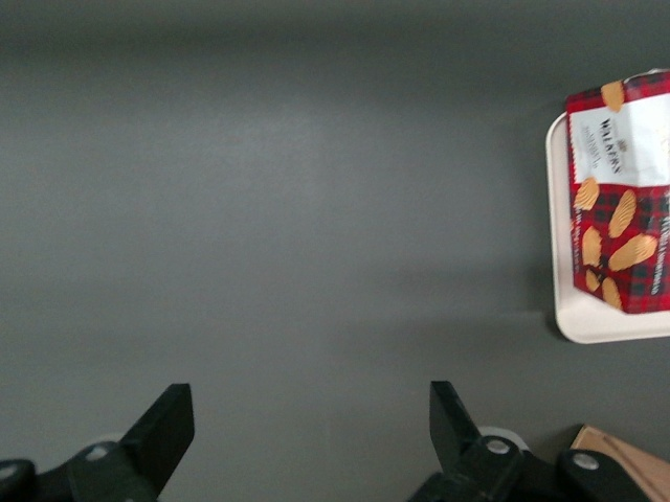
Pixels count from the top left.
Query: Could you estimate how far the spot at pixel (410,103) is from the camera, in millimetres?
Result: around 454 millimetres
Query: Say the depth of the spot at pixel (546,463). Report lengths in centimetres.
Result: around 10.5 centimetres
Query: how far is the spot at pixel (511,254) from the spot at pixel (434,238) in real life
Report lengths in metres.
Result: around 0.090 metres
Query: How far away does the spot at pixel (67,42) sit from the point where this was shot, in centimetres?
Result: around 47.2 centimetres
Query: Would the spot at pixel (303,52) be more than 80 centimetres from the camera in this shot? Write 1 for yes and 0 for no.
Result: 0
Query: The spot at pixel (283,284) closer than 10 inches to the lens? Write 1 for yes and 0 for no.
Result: 0
